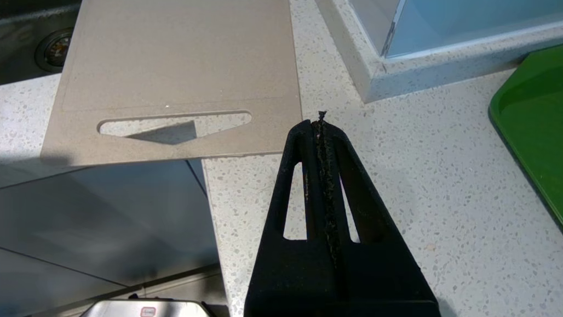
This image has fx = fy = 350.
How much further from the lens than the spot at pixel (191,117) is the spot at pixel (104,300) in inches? By about 20.6 in.
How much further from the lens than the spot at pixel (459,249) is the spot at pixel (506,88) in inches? By about 1.9 in.
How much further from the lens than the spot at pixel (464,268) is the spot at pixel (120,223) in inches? By about 8.8 in.
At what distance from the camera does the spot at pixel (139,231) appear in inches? 21.6 in from the camera.
